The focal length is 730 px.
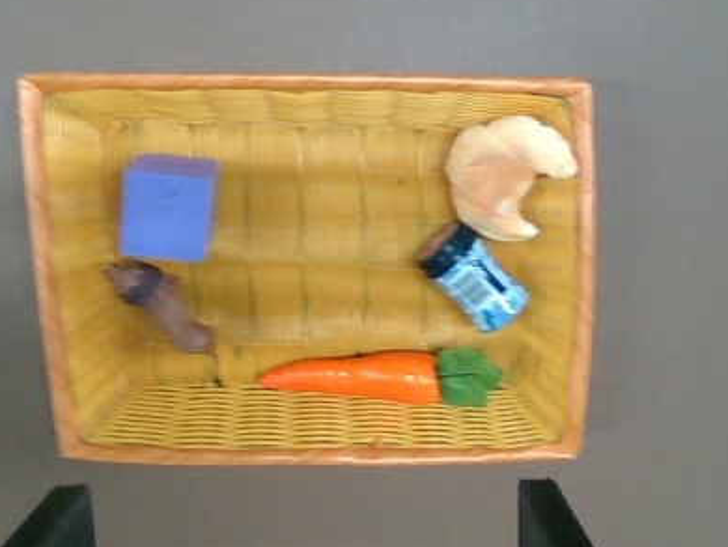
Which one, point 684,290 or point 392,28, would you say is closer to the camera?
point 392,28

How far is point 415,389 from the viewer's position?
0.573m

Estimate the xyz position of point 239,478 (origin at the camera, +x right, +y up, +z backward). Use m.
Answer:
(-0.106, -0.174, -0.624)

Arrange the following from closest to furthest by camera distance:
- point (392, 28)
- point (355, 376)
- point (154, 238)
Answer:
1. point (154, 238)
2. point (392, 28)
3. point (355, 376)

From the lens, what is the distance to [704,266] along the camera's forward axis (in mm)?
594

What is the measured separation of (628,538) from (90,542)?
60.2 cm

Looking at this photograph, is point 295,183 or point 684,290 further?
point 684,290

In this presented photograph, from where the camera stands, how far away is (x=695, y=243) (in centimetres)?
58.9

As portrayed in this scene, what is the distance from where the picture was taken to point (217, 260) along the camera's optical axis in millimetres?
570

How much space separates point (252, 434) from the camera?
1.848ft

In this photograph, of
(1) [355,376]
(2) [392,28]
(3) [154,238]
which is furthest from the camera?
(1) [355,376]

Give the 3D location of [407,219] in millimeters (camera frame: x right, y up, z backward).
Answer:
(34, 43, -571)

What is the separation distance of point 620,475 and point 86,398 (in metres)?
0.447

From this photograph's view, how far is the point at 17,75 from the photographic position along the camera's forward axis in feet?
1.774

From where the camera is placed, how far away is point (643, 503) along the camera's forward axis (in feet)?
2.109

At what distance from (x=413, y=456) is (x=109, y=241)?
285mm

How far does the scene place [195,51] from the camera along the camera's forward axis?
540mm

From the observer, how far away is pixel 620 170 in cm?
57.3

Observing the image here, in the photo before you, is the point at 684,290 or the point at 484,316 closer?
the point at 484,316

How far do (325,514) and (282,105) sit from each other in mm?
351

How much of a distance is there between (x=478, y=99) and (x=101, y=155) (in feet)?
0.923

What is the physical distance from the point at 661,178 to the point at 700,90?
7.4cm

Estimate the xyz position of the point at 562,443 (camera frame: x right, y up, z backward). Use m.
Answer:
(0.152, -0.130, -0.564)
